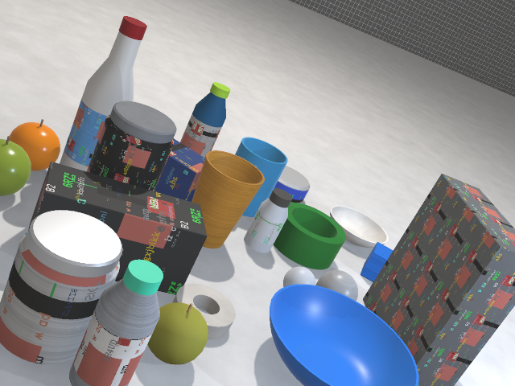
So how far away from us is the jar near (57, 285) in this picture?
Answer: ~498 millimeters
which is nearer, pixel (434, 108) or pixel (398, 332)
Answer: pixel (398, 332)
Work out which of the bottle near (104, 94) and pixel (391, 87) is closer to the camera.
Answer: the bottle near (104, 94)
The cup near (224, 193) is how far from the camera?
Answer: ~786 millimeters
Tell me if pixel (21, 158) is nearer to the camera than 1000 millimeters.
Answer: yes
